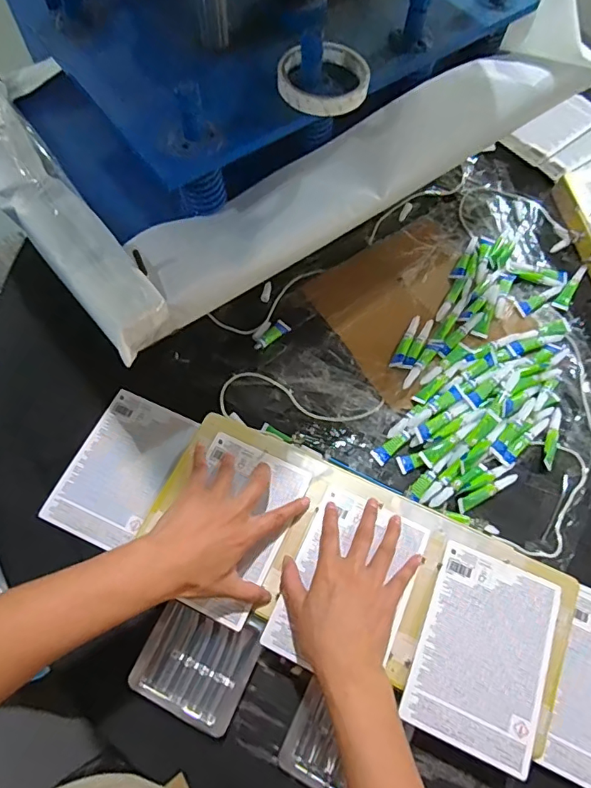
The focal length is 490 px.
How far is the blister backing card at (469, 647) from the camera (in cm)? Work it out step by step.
Opposite edges: (515, 566), (461, 750)
Physical span ≈ 18.2 cm
Apparent span = √((515 − 461)² + (750 − 566)²) = 192 px
Depth = focal length × physical span / apparent span = 490 × 18.2 / 192 = 46.4 cm
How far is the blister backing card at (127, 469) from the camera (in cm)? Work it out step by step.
Opposite edges: (155, 404), (77, 537)
Physical span ≈ 17.8 cm
Apparent span = √((155 − 77)² + (537 − 404)²) = 154 px
Depth = focal length × physical span / apparent span = 490 × 17.8 / 154 = 56.6 cm
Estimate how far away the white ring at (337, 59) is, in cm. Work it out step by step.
Opposite edges: (276, 79), (370, 79)
Physical span ≈ 9.2 cm
Apparent span = 370 − 276 = 94 px
Depth = focal length × physical span / apparent span = 490 × 9.2 / 94 = 48.0 cm
